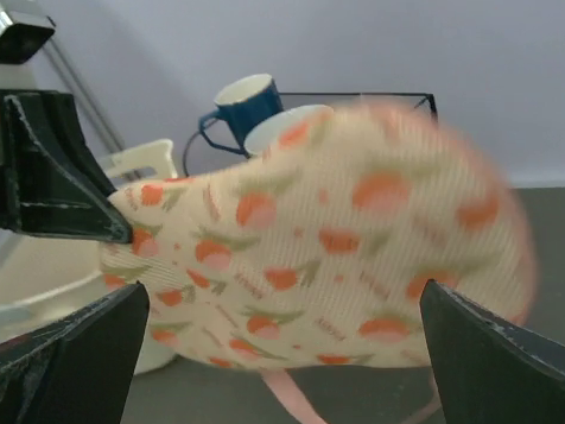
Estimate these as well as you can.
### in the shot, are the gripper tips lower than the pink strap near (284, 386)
no

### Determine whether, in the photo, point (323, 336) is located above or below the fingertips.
below

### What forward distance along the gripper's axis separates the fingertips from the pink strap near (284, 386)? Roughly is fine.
8 cm

